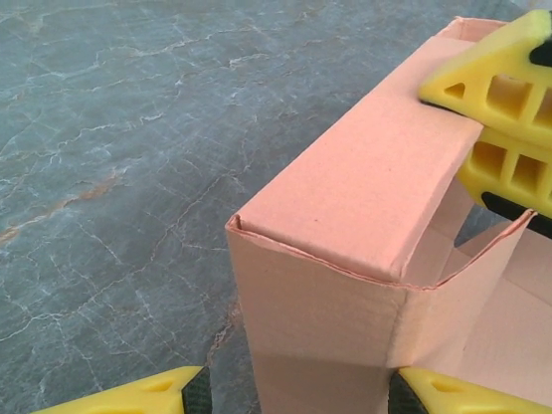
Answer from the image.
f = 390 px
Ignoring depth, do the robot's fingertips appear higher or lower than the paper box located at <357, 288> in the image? The robot's fingertips are lower in the image.
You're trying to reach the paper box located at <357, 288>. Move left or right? I'd say right.
